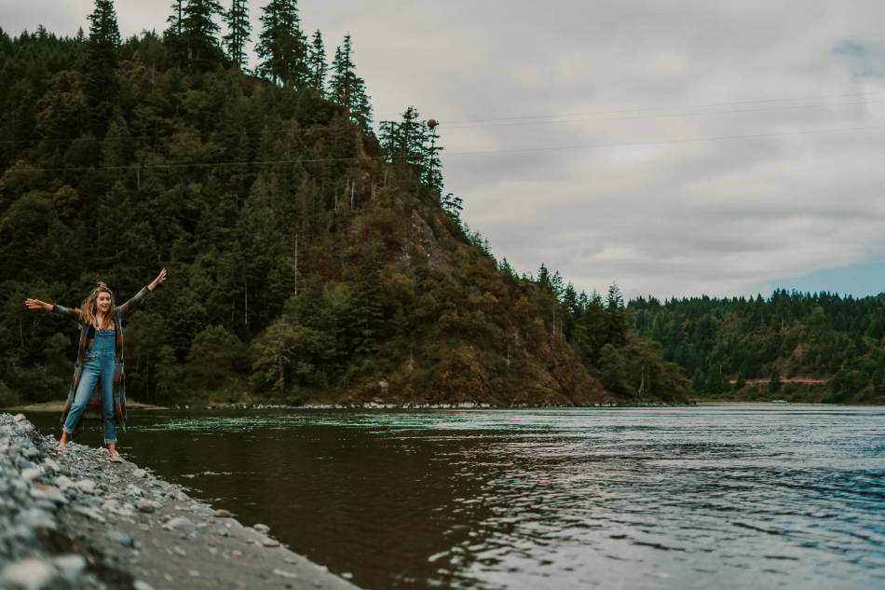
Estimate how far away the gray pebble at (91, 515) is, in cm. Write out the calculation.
Opposite edges: (74, 506), (105, 522)
Physical span ≈ 40.5 cm
Apparent span = sqrt((105 - 74)^2 + (522 - 506)^2) = 35 px
Focal length ≈ 640 px
Depth = focal length * physical span / apparent span = 640 * 40.5 / 35 = 740.6 cm
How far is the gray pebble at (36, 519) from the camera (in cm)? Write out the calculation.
Opposite edges: (16, 518), (54, 519)
Physical span ≈ 34.2 cm
Apparent span = sqrt((54 - 16)^2 + (519 - 518)^2) = 38 px
Depth = focal length * physical span / apparent span = 640 * 34.2 / 38 = 576.0 cm
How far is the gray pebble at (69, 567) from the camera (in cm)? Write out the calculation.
Opposite edges: (53, 563), (85, 563)
Physical span ≈ 25.5 cm
Apparent span = 85 - 53 = 32 px
Depth = focal length * physical span / apparent span = 640 * 25.5 / 32 = 510.0 cm
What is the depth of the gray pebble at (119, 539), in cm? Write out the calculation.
Opposite edges: (108, 531), (133, 544)
Physical span ≈ 30.7 cm
Apparent span = sqrt((133 - 108)^2 + (544 - 531)^2) = 28 px
Depth = focal length * physical span / apparent span = 640 * 30.7 / 28 = 701.7 cm
